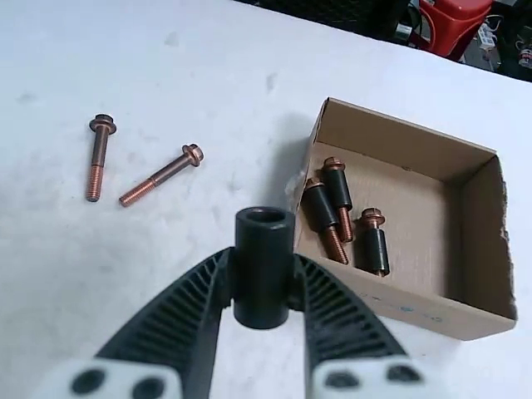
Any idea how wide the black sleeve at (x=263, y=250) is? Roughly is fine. about 20 millimetres
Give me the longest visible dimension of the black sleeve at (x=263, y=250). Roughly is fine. about 43 millimetres
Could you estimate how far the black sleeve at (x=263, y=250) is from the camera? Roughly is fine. about 122 millimetres
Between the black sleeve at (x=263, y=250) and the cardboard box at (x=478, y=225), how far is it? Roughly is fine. about 254 millimetres
